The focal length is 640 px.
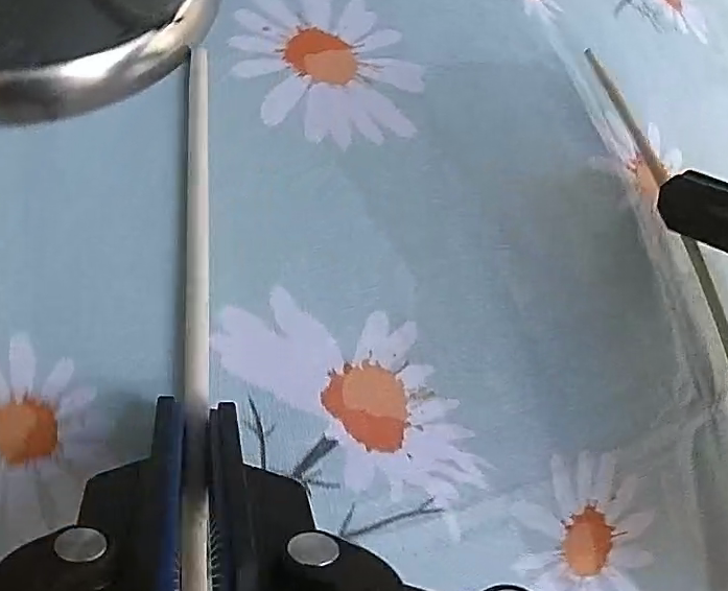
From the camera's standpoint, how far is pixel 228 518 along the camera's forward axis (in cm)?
8.5

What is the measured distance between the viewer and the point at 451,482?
0.480ft

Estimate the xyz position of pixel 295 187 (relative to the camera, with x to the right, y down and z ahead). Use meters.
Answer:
(-0.017, -0.026, 0.156)

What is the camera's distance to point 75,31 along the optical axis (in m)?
0.124

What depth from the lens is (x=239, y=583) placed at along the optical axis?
0.240ft

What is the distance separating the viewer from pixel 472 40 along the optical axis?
20.6 centimetres

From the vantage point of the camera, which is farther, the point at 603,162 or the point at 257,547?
the point at 603,162

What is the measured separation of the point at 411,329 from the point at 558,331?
4.8 cm

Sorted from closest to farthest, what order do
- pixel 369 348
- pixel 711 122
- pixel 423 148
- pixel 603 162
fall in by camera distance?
pixel 369 348
pixel 423 148
pixel 603 162
pixel 711 122

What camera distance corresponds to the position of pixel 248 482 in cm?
9.4

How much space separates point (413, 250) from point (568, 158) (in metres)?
0.077

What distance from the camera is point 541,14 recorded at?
0.232 meters

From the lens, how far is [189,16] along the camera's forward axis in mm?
154

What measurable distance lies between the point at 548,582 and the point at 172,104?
15.4 cm

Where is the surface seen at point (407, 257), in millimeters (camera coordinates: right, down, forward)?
(11, -9, 162)

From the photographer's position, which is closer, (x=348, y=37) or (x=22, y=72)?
(x=22, y=72)

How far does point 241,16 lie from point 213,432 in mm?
121

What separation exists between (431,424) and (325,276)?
4.3 cm

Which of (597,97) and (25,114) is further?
(597,97)

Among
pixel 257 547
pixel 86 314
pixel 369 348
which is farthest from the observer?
pixel 369 348

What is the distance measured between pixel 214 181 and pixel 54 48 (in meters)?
0.049

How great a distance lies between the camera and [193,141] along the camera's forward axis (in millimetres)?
149

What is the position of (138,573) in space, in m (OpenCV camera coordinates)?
(-0.026, 0.035, 0.071)
